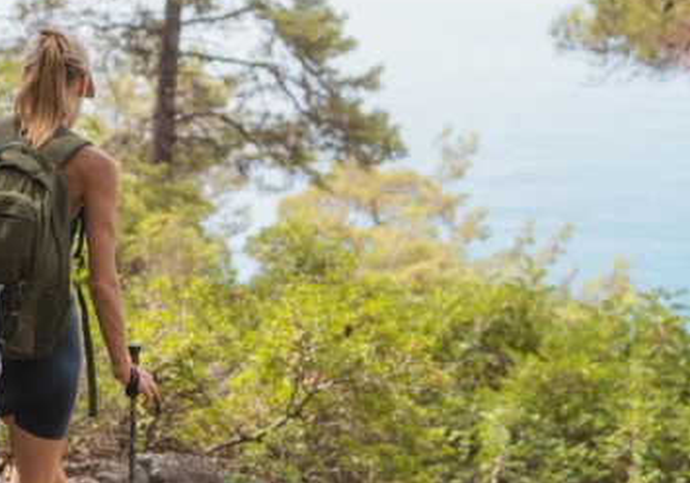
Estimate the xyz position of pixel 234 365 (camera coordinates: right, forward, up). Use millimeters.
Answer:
(-538, 6320, -601)

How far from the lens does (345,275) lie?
7918 millimetres

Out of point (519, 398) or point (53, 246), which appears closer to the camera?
point (53, 246)

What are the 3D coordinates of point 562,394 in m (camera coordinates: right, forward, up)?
(1.24, 7.54, -0.88)

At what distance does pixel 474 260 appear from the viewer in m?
27.8

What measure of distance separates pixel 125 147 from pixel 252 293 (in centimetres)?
1197

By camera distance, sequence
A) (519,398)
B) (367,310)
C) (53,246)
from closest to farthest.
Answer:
1. (53,246)
2. (367,310)
3. (519,398)

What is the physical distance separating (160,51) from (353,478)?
1352cm

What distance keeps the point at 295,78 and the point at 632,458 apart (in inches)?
522

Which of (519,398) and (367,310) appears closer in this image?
(367,310)

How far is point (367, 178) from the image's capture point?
101 feet

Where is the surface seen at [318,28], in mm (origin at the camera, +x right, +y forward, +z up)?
(-393, 19104, 3158)

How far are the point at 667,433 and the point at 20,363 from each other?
4810 millimetres

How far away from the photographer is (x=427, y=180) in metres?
32.5

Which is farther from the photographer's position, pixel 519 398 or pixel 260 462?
pixel 519 398

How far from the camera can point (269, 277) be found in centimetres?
800

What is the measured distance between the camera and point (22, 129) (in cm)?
341

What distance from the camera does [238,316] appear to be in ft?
23.1

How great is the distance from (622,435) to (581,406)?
618 mm

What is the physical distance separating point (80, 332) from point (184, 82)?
17.6m

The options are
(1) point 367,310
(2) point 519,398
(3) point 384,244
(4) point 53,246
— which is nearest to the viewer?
(4) point 53,246

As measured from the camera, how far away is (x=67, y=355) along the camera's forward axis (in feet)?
11.3

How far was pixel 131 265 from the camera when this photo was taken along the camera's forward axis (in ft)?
53.0
